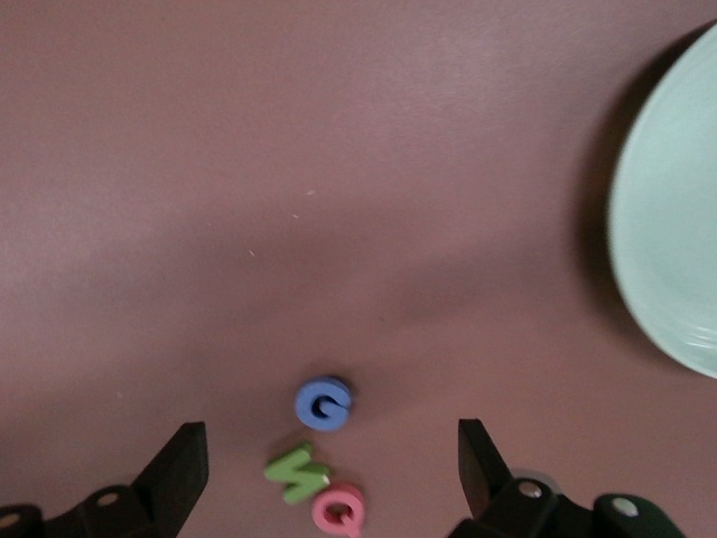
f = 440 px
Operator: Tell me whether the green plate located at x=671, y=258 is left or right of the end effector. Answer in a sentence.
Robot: Compared with the jaws, the green plate located at x=671, y=258 is off to the right.
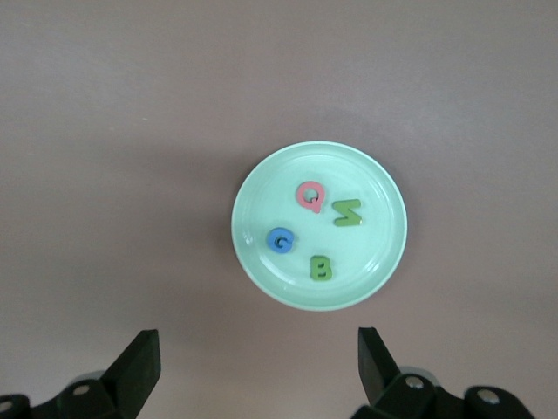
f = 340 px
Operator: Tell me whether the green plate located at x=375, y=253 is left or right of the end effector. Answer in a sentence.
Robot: Compared with the jaws, the green plate located at x=375, y=253 is off to the right.
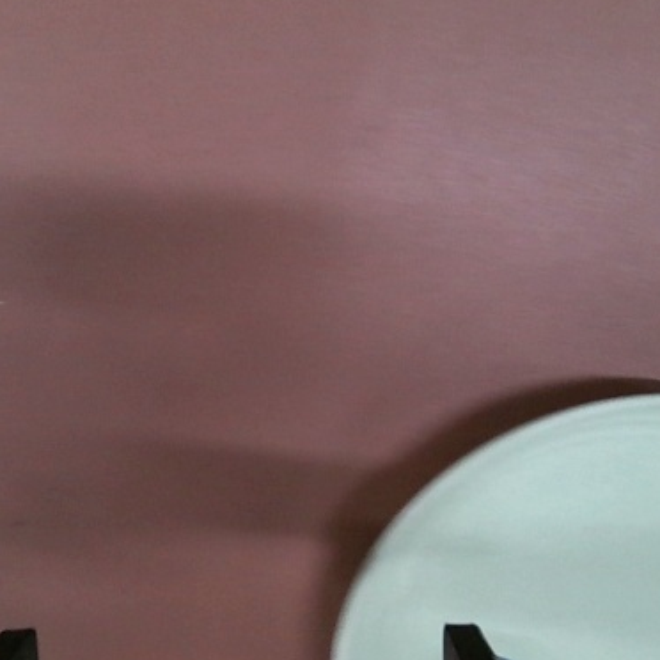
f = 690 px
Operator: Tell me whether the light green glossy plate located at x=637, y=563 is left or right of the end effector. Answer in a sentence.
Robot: Compared with the jaws, the light green glossy plate located at x=637, y=563 is off to the right.
